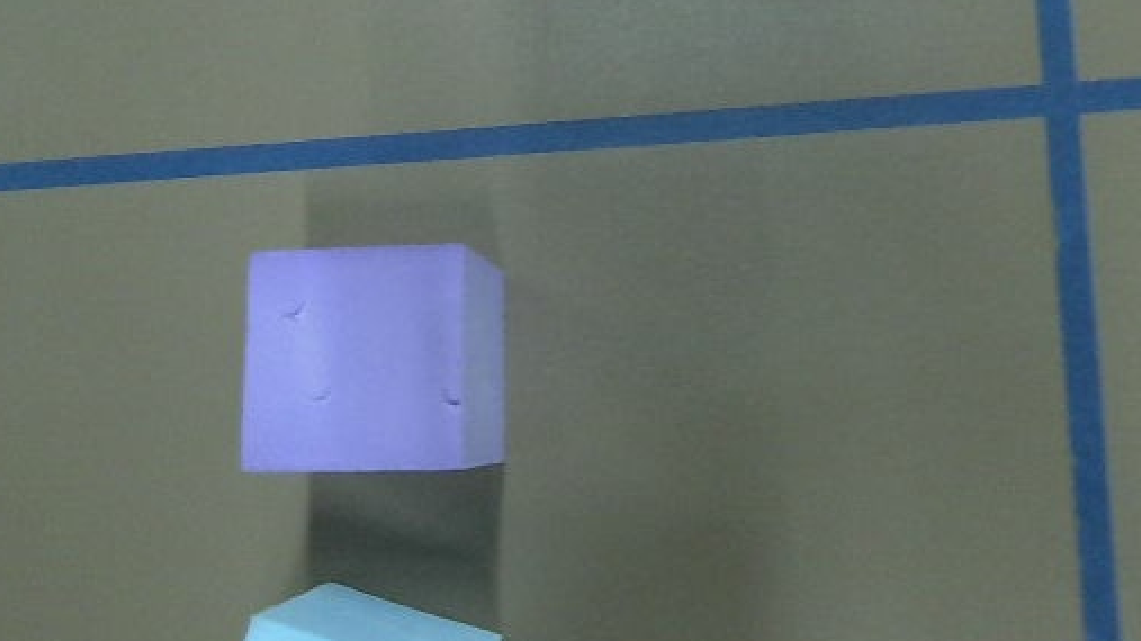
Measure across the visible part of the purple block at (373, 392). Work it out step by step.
True span ~ 6.1 cm
Opposite edges: (373, 246), (373, 473)
Span in pixels = 473 - 246 = 227 px
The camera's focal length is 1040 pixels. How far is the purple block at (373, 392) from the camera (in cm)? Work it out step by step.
Distance from the camera = focal length * true span / span in pixels = 1040 * 6.1 / 227 = 27.9 cm
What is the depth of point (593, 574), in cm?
32.1
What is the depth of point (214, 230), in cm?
35.3
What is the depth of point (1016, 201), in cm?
31.6
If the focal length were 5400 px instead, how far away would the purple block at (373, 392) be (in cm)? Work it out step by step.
Distance from the camera = focal length * true span / span in pixels = 5400 * 6.1 / 227 = 145.1 cm
